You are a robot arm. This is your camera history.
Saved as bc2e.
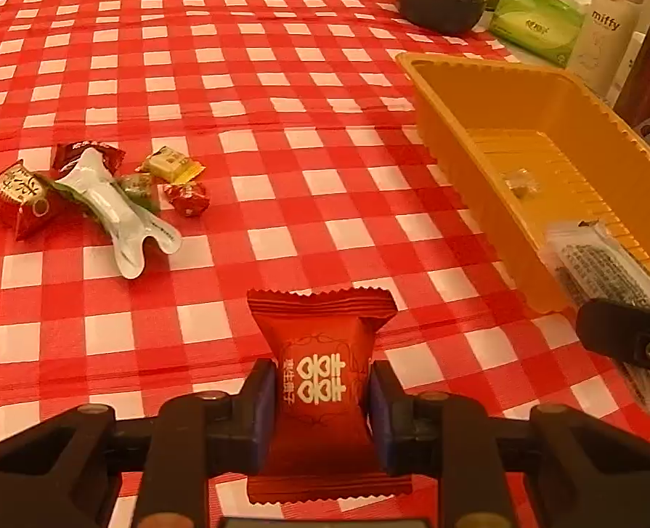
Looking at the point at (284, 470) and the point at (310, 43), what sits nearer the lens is the point at (284, 470).
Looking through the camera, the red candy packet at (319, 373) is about 5.3 in away.
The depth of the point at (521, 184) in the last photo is 17.0 in.
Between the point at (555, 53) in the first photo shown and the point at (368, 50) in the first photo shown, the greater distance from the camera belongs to the point at (555, 53) in the first photo shown.
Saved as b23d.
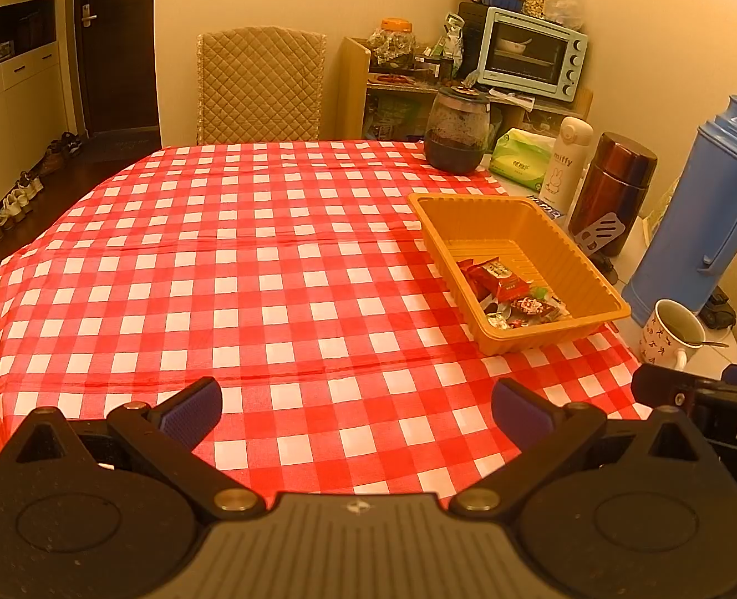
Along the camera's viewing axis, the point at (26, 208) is 69.4 in out.
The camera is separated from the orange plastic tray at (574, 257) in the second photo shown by 20.1 in.
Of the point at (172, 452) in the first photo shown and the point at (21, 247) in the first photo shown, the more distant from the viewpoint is the point at (21, 247) in the first photo shown.
